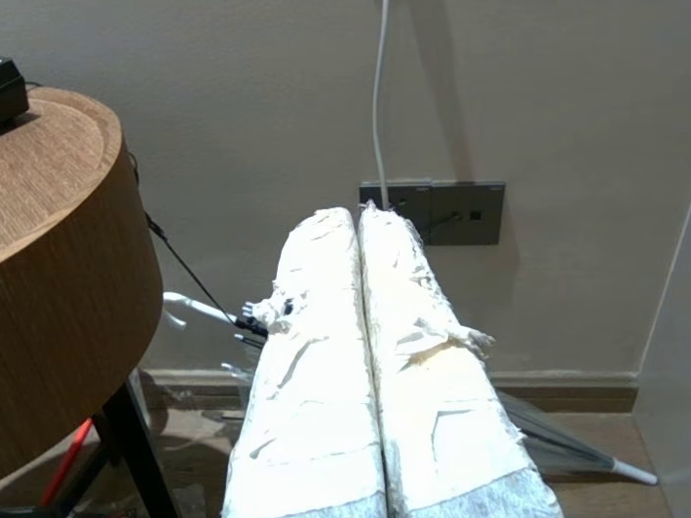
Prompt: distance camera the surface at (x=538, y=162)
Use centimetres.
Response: 74.2 centimeters.

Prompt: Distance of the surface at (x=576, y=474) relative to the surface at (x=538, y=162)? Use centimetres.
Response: 44.9 centimeters.

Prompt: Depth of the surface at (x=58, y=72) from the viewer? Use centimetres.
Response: 69.2 centimeters.

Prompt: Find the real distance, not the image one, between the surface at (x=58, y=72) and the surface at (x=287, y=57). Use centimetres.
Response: 26.3 centimeters.

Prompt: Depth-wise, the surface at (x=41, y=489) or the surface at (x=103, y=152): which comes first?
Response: The surface at (x=103, y=152).

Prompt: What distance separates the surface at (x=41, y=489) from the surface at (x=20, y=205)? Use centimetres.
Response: 64.4 centimeters.

